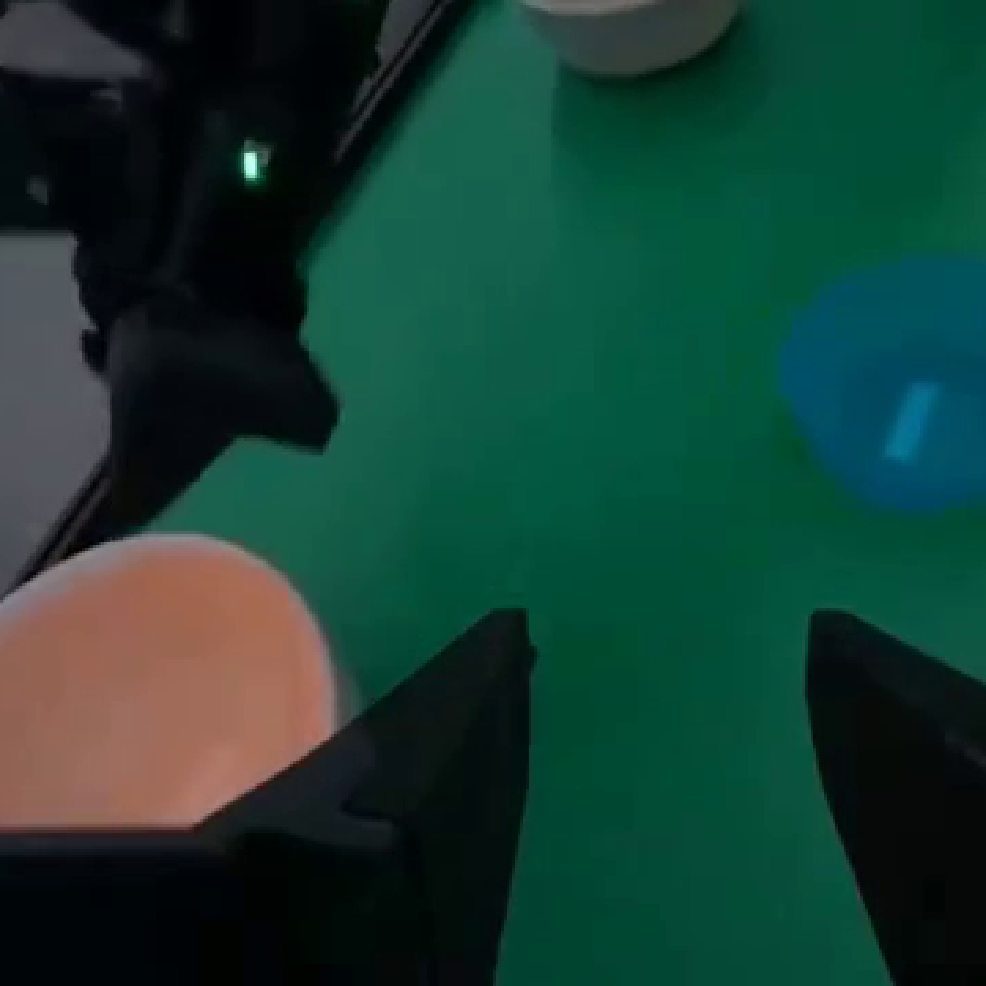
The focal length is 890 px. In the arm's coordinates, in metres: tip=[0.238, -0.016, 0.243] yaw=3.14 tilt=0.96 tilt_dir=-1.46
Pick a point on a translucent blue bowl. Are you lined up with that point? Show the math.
Translucent blue bowl: pixel (932, 365)
Going straight down, the gripper lands at: (752, 950)
Offset right in the picture ~ 0.109 m
Offset up in the picture ~ 0.242 m
Picture right, in the arm's axes = (cos(yaw), sin(yaw)) = (cos(3.14), sin(3.14)) = (-1.000, 0.002)
Picture up, in the arm's axes = (-sin(yaw), cos(yaw)) = (-0.002, -1.000)
Move = offset right * picture right + offset up * picture up = 0.109 * (-1.000, 0.002) + 0.242 * (-0.002, -1.000) = (-0.109, -0.242) m
Goal = tip + move = (0.238, -0.016) + (-0.109, -0.242) = (0.129, -0.258) m
Length of the move = sqrt((-0.109)**2 + (-0.242)**2) = 0.265 m
Lined up (within 0.02 m)? 0.265 >= 0.02, so no
